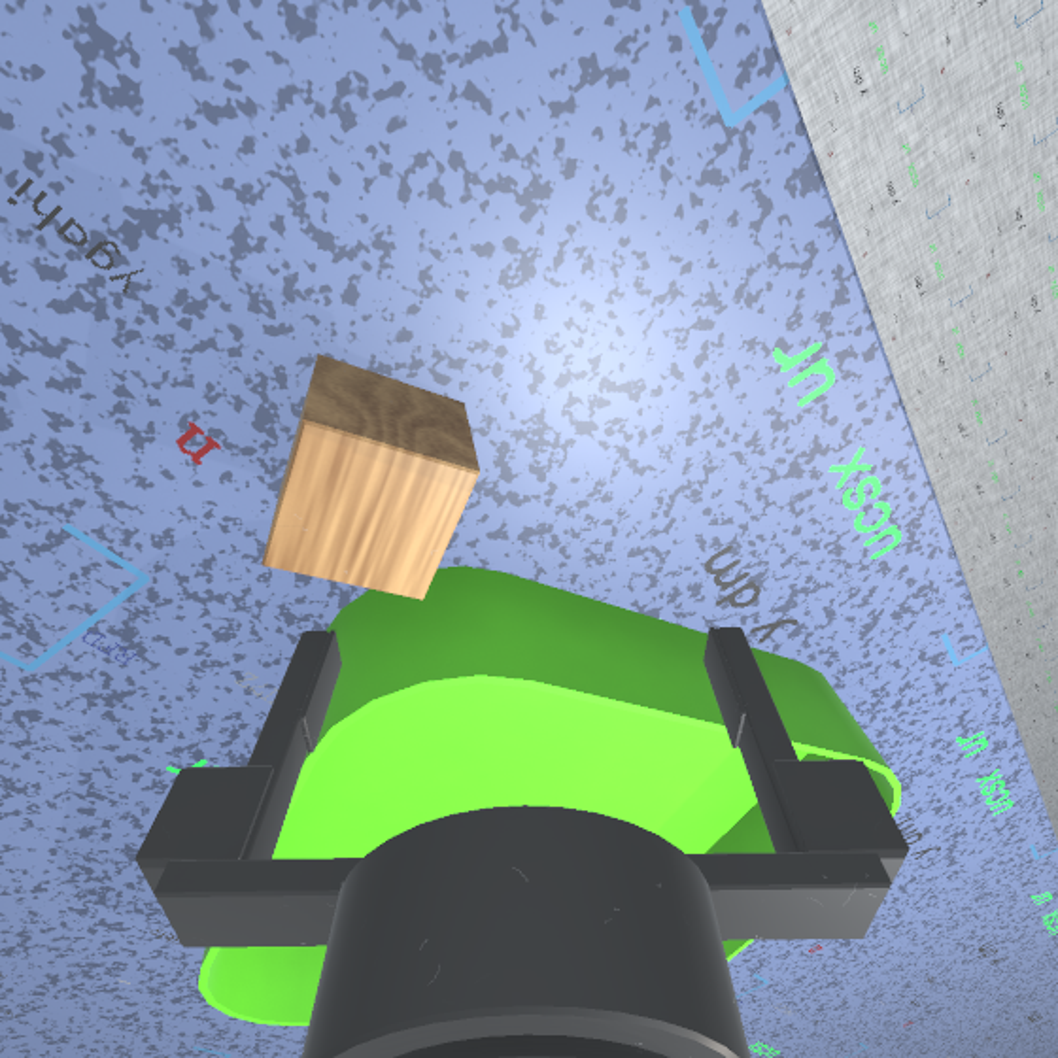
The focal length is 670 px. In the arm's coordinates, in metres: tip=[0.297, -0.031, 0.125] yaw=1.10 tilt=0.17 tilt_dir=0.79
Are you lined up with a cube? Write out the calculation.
Cube: pixel (373, 482)
Going straight down, the gripper lands at: (483, 479)
Offset right in the picture ≈ -0.032 m
Offset up in the picture ≈ 0.028 m
Picture right, in the arm's axes = (cos(yaw), sin(yaw)) = (cos(1.10), sin(1.10)) = (0.454, 0.891)
Picture up, in the arm's axes = (-sin(yaw), cos(yaw)) = (-0.891, 0.454)
Move = offset right · picture right + offset up · picture up = -0.032 · (0.454, 0.891) + 0.028 · (-0.891, 0.454) = (-0.039, -0.016) m
New position = tip + move = (0.297, -0.031) + (-0.039, -0.016) = (0.258, -0.047) m
Length of the move = √((-0.039)² + (-0.016)²) = 0.042 m
Lined up (within 0.02 m)? 0.042 ≥ 0.02, so no
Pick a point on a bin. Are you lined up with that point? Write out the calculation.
Bin: pixel (520, 741)
Going straight down, the gripper lands at: (483, 479)
Offset right in the picture ≈ 0.010 m
Offset up in the picture ≈ -0.137 m
Picture right, in the arm's axes = (cos(yaw), sin(yaw)) = (cos(1.10), sin(1.10)) = (0.454, 0.891)
Picture up, in the arm's axes = (-sin(yaw), cos(yaw)) = (-0.891, 0.454)
Move = offset right · picture right + offset up · picture up = 0.010 · (0.454, 0.891) + (-0.137) · (-0.891, 0.454) = (0.127, -0.053) m
New position = tip + move = (0.297, -0.031) + (0.127, -0.053) = (0.424, -0.084) m
Length of the move = √(0.127² + (-0.053)²) = 0.138 m
Lined up (within 0.02 m)? 0.138 ≥ 0.02, so no
